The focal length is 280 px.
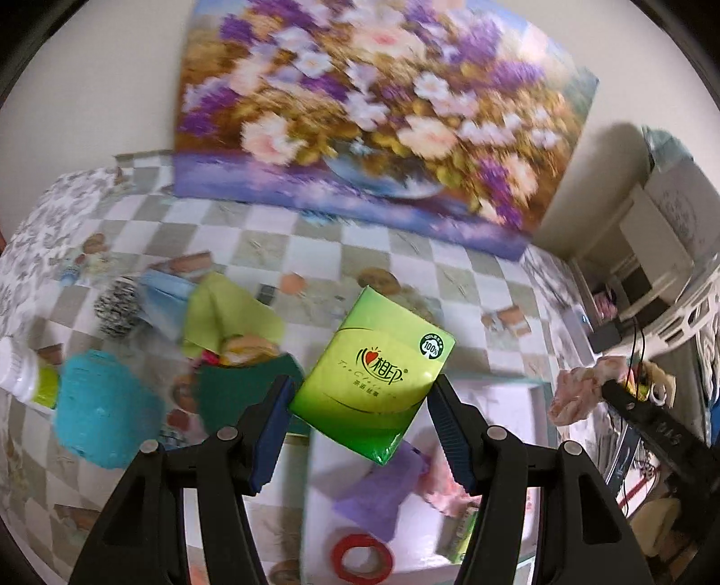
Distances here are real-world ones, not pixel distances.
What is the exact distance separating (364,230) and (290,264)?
12.2 centimetres

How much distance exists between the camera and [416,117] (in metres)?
0.287

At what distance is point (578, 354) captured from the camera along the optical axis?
38.3 cm

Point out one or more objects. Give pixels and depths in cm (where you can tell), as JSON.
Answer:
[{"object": "glossy green tissue pack", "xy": [374, 374], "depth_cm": 10.9}, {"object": "white tray", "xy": [504, 396], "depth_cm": 30.2}, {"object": "red ring", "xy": [361, 558]}]

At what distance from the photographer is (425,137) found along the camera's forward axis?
30.6 centimetres

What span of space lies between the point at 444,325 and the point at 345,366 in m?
0.251

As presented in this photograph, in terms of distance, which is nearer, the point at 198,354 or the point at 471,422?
the point at 471,422

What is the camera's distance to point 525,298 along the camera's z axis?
0.401m

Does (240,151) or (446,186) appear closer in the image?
(240,151)

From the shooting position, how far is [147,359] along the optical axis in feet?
0.737

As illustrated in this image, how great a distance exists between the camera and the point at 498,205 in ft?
1.218

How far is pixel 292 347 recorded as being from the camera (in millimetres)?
275

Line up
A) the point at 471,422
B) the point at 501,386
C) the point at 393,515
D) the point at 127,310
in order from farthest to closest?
1. the point at 501,386
2. the point at 127,310
3. the point at 393,515
4. the point at 471,422

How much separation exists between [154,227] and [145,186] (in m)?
0.125

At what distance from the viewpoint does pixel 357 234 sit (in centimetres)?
37.6

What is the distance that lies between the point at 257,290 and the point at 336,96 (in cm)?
25.8

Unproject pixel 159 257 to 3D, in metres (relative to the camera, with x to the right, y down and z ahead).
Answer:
(-0.256, -0.067, 0.284)

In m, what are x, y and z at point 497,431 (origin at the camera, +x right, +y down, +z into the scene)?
(0.044, 0.039, 0.074)
